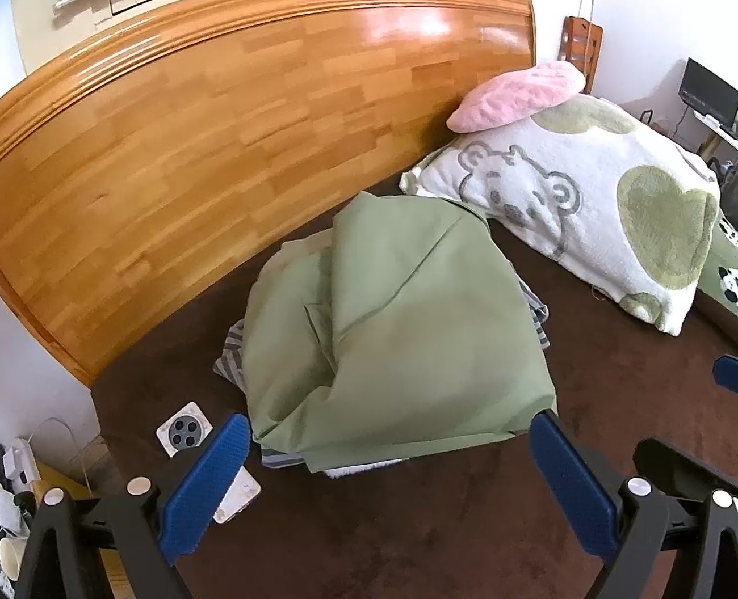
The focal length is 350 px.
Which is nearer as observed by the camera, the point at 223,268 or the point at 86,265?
the point at 86,265

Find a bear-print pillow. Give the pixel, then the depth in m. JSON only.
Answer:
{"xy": [599, 207], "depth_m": 0.507}

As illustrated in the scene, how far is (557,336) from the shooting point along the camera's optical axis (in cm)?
49.7

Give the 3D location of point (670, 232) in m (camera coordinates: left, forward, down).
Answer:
(-0.541, 0.446, -0.130)

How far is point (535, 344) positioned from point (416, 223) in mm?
186

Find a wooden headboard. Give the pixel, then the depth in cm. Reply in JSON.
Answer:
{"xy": [240, 128], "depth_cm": 46.7}

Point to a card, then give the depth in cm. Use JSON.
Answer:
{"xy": [237, 499], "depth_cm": 35.1}

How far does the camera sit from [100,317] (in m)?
0.425

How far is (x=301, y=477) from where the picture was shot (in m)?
0.377

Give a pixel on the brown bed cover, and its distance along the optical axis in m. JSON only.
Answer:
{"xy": [411, 565], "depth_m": 0.309}

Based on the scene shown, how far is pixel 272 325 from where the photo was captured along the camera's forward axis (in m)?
0.306

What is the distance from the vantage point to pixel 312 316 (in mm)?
324

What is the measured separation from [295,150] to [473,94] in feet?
1.405

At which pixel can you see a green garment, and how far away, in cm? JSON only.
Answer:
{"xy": [399, 337], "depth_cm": 27.6}

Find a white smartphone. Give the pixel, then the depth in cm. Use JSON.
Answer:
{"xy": [184, 431], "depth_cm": 39.7}

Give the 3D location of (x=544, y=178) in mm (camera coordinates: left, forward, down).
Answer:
(-322, 561, -228)

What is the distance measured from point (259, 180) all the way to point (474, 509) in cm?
57.8

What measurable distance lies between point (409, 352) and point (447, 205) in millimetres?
250

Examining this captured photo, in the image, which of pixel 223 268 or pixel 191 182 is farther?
pixel 223 268

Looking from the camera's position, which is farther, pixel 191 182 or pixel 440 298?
pixel 191 182

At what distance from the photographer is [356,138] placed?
24.91 inches

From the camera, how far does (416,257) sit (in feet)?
1.203

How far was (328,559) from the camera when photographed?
31.4 cm
